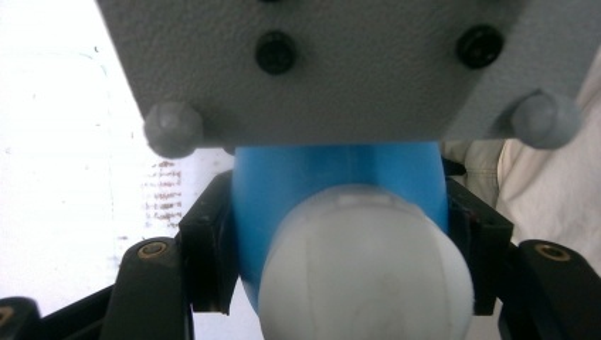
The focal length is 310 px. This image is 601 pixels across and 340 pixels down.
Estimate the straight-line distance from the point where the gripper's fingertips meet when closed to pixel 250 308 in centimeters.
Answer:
27.2

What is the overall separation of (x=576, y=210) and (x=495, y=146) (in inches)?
4.71

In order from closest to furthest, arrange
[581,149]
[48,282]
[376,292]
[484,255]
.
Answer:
1. [376,292]
2. [484,255]
3. [581,149]
4. [48,282]

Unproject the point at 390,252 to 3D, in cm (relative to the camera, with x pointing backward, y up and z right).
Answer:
(-5.5, -1.5, 1.6)

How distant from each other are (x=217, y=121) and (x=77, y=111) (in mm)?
360

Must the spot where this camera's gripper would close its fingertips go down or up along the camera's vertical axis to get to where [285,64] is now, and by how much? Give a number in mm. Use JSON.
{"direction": "up", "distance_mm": 23}

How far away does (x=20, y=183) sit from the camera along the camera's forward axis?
1.103ft

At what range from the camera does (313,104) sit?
0.172ft

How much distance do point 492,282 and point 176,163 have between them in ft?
1.023

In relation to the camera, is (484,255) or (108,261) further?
(108,261)

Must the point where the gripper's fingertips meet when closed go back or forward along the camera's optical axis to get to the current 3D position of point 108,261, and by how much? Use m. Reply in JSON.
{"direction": "forward", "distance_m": 0.223}

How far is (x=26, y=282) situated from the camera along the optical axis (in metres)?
0.340

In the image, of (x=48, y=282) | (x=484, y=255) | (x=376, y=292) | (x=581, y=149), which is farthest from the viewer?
(x=48, y=282)

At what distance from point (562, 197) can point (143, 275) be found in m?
0.397

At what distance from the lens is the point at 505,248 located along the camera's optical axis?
73 millimetres

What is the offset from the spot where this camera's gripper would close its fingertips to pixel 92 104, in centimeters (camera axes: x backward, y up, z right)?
(-21.6, 7.7, -23.3)

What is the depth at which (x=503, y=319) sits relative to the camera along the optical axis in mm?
71

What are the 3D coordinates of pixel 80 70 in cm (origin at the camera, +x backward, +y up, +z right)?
(-32.7, 10.7, -23.5)

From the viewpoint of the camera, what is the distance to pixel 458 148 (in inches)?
18.21

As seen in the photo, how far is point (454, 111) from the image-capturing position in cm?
5.3

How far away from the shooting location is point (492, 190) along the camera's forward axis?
39.7 centimetres

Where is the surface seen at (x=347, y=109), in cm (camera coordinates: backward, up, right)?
(-5.3, 1.0, 0.8)

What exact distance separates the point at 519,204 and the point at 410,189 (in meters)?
0.352

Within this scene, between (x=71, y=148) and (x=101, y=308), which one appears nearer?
(x=101, y=308)

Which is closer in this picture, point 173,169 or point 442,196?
point 442,196

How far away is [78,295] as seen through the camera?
0.339 m

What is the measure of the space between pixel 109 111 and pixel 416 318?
366 mm
